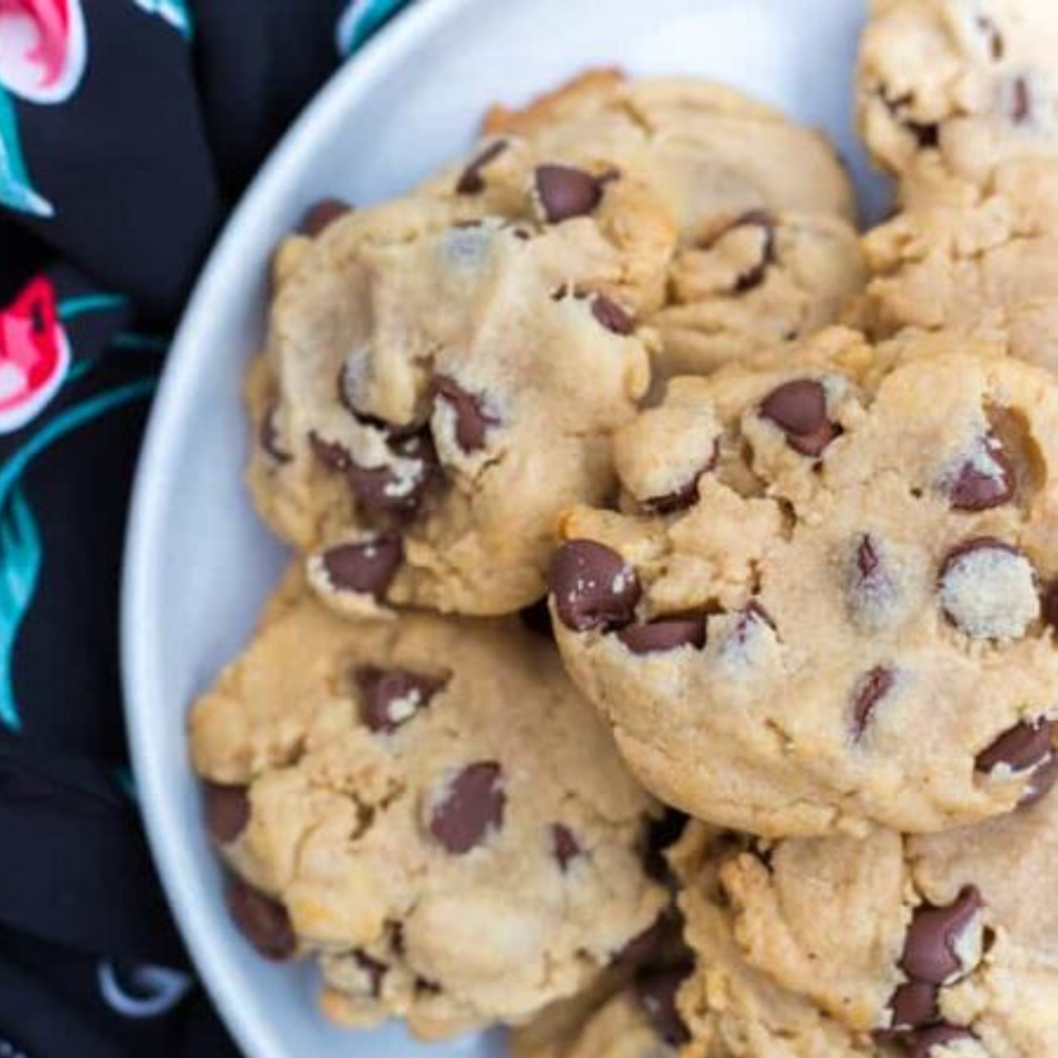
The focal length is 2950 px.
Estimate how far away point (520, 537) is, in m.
0.33
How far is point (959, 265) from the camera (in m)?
0.33
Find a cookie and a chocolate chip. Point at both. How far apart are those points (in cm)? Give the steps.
Cookie: at (423, 815), depth ≈ 34.7 cm
Chocolate chip: at (941, 938), depth ≈ 32.1 cm
Difference across the image ≈ 5.8 cm
Depth difference = 34.7 - 32.1 = 2.6 cm
Total distance = √(difference across the image² + depth difference²) = √(5.8² + 2.6²) = 6.4 cm
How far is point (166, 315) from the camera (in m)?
0.37
